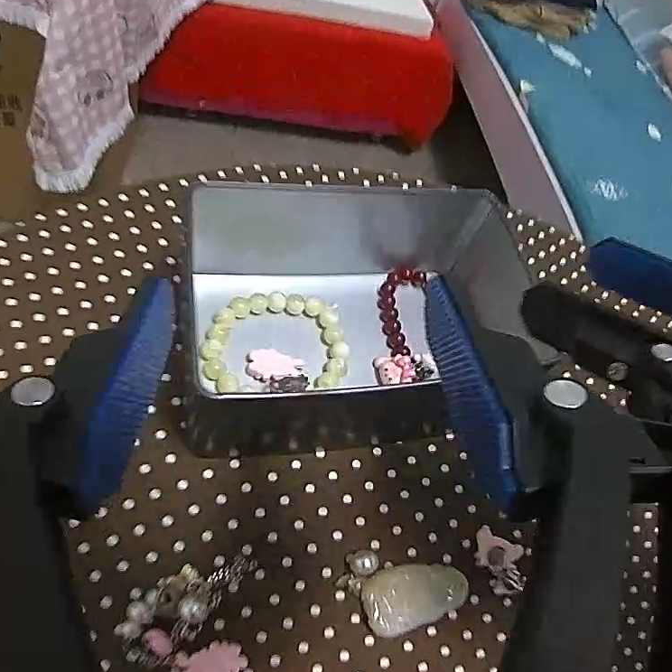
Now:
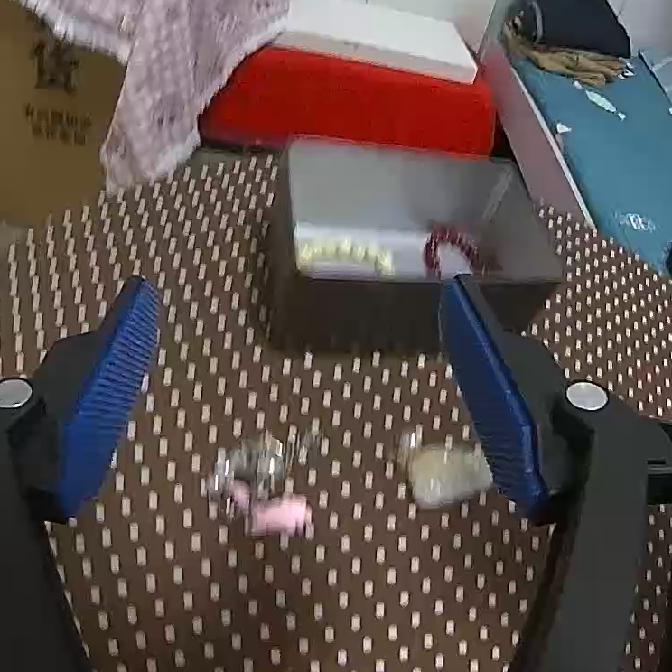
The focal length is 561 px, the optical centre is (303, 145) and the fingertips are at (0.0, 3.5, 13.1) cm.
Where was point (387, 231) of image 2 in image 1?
[333, 276]
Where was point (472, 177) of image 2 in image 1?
[438, 202]
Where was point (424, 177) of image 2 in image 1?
[380, 203]
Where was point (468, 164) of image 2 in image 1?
[433, 190]
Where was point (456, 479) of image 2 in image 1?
[420, 601]
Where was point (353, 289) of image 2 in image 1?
[280, 401]
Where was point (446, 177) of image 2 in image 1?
[407, 202]
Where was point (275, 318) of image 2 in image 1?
[190, 417]
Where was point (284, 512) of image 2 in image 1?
[214, 662]
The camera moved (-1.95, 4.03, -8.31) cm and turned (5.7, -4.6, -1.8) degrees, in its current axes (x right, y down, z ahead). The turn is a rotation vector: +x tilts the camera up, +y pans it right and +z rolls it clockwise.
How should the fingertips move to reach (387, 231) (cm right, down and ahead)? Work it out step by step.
Same point in image 1: (333, 276)
Lens distortion: small
Without the rotation = (333, 276) rotated by (-5.7, 4.6, 1.8) degrees = (375, 339)
Parallax in y = 339 - 231 = 108 px
Pixels from centre = 339 - 145 = 194 px
Depth = (focal length * move down - pixels from centre * move ahead) / parallax = (561 * 4.03 - 194 * (-8.31)) / 108 = (2260.83 - (-1612.14)) / 108 = 3872.97 / 108 = 35.9 cm
Right of the camera = (x - centre x) * depth / focal length = (387 - 303) * 35.9 / 561 = 5.4 cm
Down from the camera = (y - centre y) * depth / focal length = (231 - 145) * 35.9 / 561 = 5.5 cm
Offset = (right, down, depth) - fingertips = (5.4, 5.5, 35.9) - (0.0, 3.5, 13.1) = (5.4, 2.0, 22.8) cm
Between the fingers? no
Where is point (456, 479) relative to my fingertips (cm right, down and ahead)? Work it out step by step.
Same point in image 1: (420, 601)
Lens distortion: too large to triangulate
Estimated depth: about 22.1 cm
Right of the camera: about 7.2 cm
Down from the camera: about 15.6 cm
Offset = (right, down, depth) - fingertips = (7.2, 15.6, 22.1) - (0.0, 3.5, 13.1) = (7.2, 12.1, 9.0) cm
Between the fingers? no
